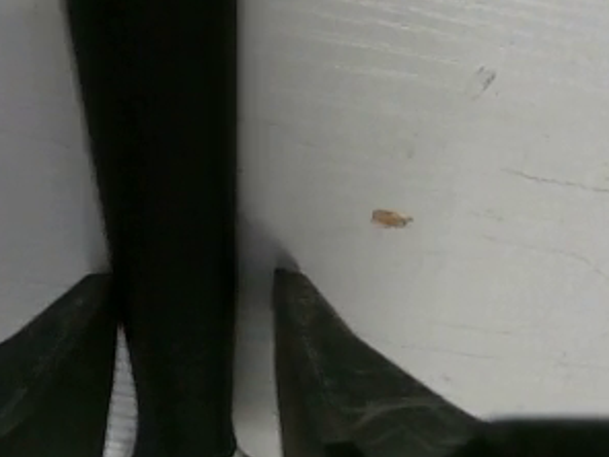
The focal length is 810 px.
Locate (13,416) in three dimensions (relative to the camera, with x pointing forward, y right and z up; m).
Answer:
(0.080, -0.029, -0.019)

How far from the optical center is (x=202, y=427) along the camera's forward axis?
162 mm

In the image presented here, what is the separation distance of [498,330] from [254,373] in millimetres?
48

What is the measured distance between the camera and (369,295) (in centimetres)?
15.2

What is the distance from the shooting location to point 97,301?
0.415ft

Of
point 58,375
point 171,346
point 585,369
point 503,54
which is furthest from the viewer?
point 585,369

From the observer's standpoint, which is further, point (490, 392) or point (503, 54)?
point (490, 392)

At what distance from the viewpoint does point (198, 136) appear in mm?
120

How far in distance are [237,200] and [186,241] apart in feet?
0.037

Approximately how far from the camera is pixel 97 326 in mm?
125

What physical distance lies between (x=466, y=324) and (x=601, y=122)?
0.047 m

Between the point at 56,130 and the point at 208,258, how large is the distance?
0.033 metres

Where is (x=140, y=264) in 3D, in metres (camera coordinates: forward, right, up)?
(0.134, -0.028, -0.006)

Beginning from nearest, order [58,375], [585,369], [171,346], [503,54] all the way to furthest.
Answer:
[58,375]
[503,54]
[171,346]
[585,369]

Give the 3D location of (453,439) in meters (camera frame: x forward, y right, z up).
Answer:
(0.075, 0.013, -0.019)

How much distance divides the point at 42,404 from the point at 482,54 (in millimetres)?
79

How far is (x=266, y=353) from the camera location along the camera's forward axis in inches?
6.36

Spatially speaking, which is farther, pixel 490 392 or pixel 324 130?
pixel 490 392

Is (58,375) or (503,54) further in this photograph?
(503,54)

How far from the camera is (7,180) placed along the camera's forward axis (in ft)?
0.422

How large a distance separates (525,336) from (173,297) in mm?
69

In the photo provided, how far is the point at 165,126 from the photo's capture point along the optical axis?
0.118 meters

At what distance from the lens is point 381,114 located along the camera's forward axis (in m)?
0.127
